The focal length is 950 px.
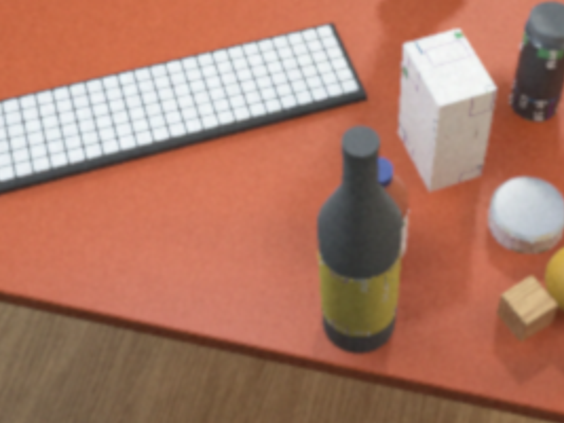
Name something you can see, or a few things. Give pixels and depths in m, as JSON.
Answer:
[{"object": "box", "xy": [444, 108], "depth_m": 0.955}]

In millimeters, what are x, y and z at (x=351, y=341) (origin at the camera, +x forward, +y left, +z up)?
(945, -69, -129)

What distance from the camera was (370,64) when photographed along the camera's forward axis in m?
1.187

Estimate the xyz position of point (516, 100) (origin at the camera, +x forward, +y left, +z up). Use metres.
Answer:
(1.106, -0.278, 0.132)

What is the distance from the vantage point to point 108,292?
1.027 m

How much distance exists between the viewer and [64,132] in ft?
3.708

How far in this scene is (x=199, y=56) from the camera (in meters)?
1.190

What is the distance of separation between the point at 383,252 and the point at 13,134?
0.515m

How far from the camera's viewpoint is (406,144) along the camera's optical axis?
110.5 cm

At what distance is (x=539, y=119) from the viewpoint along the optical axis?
1109mm

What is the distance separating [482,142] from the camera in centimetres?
102.8

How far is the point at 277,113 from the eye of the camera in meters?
1.133
